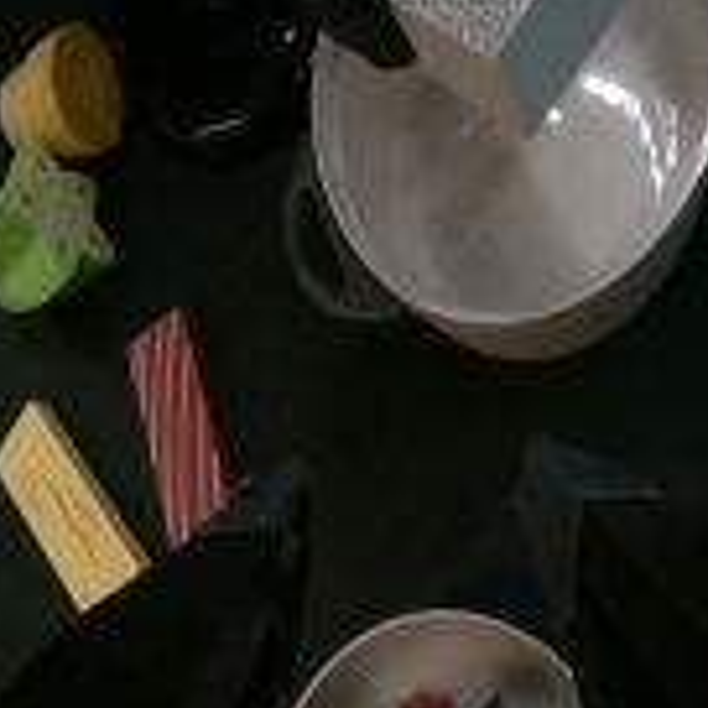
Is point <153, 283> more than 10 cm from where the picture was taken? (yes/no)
Yes.
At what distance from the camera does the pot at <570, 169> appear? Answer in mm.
Its depth is about 271 mm.
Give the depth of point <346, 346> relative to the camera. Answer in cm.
Looks like 29.4 cm.
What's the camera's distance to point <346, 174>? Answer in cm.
I'd say 25.5 cm.
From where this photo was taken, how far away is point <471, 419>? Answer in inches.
Roughly 10.7 in.
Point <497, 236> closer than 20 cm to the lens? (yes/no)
No.
